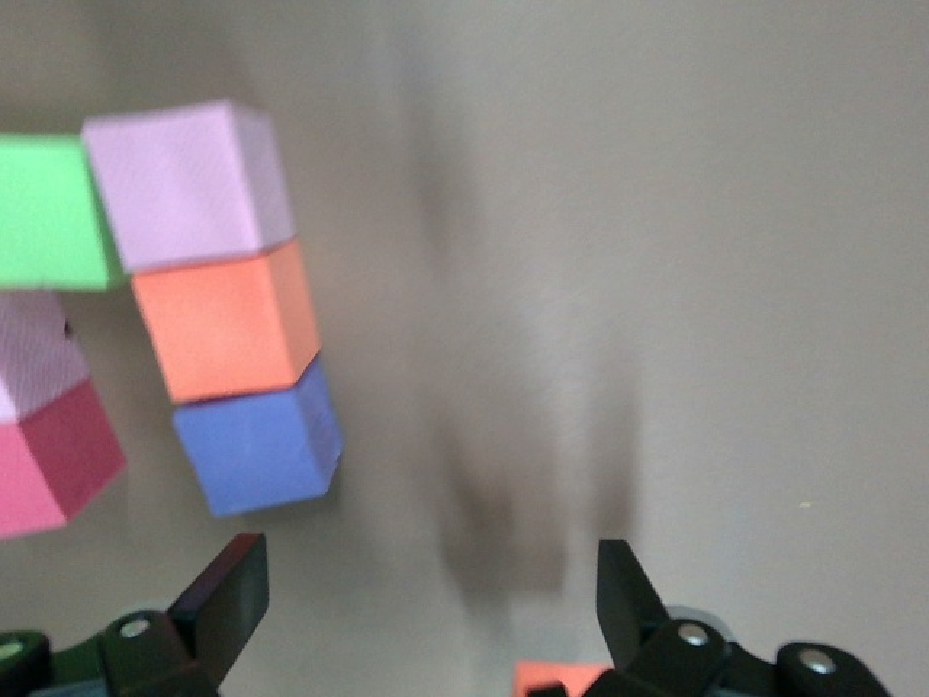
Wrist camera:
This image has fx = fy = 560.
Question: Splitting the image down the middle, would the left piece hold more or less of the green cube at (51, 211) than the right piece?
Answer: More

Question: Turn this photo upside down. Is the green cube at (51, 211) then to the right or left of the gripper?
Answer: Right

